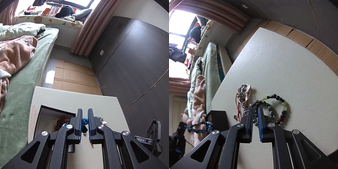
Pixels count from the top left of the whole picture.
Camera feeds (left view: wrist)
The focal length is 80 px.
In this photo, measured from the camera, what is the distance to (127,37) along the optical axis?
2.715 ft

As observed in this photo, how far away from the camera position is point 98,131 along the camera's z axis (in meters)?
0.074

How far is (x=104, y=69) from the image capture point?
47.20 inches

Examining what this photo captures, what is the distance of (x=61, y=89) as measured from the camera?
0.898 metres

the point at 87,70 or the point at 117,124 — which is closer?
the point at 117,124

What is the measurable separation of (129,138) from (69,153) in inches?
8.53

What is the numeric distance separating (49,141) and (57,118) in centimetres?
18.4

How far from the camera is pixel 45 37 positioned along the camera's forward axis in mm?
683

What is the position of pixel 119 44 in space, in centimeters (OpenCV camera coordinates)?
(49.5, -58.7, 96.5)

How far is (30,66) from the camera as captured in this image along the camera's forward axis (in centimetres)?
33.6

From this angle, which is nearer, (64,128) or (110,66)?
(64,128)

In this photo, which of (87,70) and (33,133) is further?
(87,70)

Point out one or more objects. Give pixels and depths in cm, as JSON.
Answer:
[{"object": "open black jewelry box", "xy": [52, 117], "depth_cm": 23.0}]

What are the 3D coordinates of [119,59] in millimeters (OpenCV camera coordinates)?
(455, -337, 941)

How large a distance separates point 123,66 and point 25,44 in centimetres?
97.8

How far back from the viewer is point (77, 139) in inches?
2.49

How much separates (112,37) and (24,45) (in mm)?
1264

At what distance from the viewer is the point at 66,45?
1565 mm
